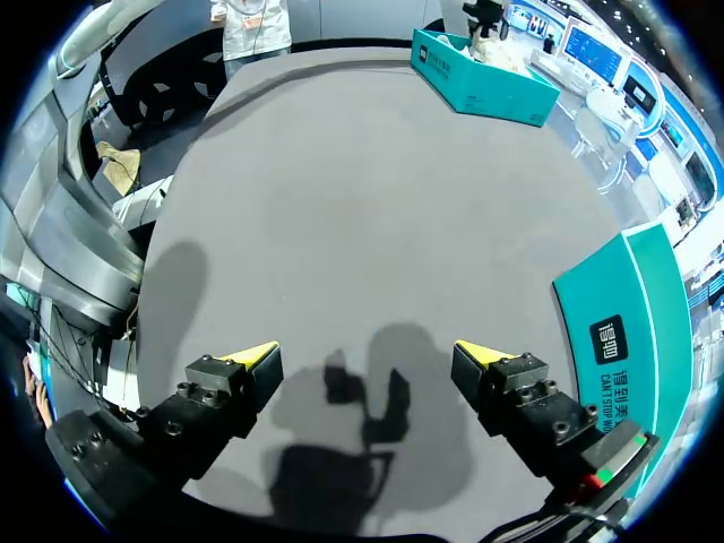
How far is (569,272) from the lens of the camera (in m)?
0.232

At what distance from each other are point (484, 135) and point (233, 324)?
54.7 cm

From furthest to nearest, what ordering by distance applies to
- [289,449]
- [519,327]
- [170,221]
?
1. [170,221]
2. [519,327]
3. [289,449]

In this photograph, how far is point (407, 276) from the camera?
0.270 m

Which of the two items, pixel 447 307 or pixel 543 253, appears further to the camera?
pixel 543 253

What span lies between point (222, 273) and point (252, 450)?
0.716 ft

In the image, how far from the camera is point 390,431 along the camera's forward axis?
0.196m

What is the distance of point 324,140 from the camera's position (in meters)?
0.374

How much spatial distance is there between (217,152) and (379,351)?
1.487 feet

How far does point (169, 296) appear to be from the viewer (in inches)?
9.68

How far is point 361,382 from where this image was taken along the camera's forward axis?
218mm

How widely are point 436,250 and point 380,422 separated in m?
0.206

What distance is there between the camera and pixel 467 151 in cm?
37.6

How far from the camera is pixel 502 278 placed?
0.270 meters

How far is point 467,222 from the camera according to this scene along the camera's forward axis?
30.6 cm

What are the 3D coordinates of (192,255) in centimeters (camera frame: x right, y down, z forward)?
(-24.5, -0.7, 27.5)

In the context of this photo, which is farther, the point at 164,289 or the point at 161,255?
the point at 161,255

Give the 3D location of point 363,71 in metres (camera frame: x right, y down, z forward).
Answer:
(-0.009, -0.545, 0.537)

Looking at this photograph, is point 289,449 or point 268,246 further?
point 268,246

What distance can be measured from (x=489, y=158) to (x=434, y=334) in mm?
332

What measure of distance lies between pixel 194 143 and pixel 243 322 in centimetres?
45.0

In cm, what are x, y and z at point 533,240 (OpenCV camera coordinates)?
(25.0, -3.0, 29.7)

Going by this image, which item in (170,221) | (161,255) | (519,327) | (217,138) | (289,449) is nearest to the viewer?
(289,449)
